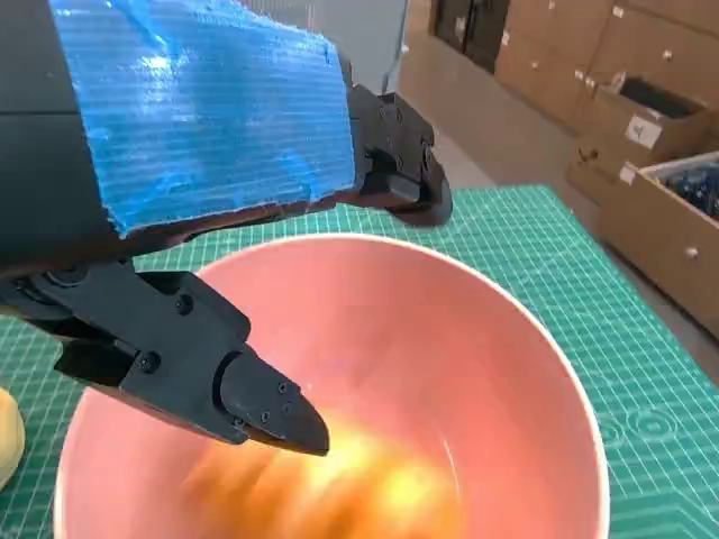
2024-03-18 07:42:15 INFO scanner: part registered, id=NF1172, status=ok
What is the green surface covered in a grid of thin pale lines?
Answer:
A cutting mat
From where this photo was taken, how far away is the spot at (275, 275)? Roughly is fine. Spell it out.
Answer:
Nine inches.
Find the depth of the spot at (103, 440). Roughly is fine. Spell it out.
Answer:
Six inches.
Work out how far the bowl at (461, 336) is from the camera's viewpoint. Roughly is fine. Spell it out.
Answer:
Nine inches.
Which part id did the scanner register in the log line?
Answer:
NF1172
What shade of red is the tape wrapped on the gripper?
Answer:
Blue
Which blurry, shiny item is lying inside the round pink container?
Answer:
An orange-and-yellow object
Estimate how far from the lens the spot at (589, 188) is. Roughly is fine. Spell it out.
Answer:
Seventy inches.
